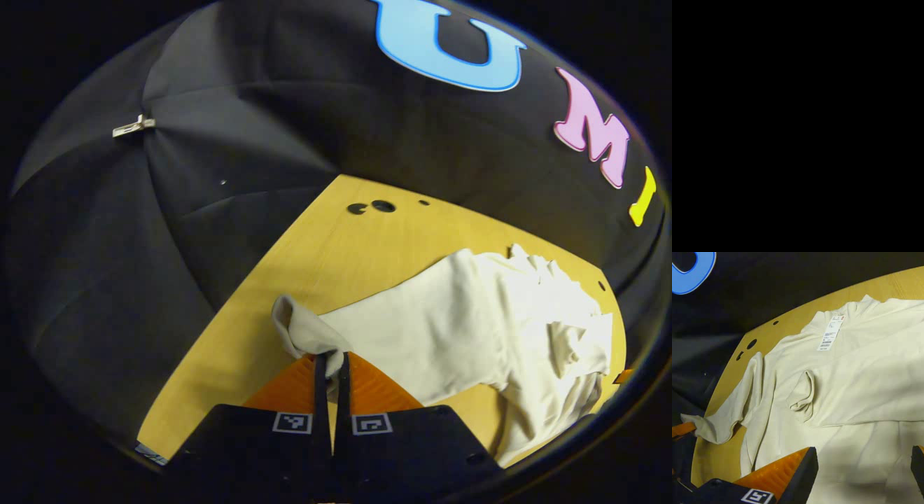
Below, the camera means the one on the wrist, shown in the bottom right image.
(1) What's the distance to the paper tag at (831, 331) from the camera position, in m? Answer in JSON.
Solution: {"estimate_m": 0.418}
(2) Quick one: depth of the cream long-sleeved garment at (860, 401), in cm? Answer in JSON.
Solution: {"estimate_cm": 25.4}
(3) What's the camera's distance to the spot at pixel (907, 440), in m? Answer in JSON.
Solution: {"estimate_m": 0.176}
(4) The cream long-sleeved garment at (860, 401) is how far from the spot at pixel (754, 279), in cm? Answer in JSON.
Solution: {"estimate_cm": 55.0}
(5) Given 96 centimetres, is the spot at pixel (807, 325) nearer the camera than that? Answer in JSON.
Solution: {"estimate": true}
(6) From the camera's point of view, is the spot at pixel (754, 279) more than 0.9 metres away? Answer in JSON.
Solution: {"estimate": false}
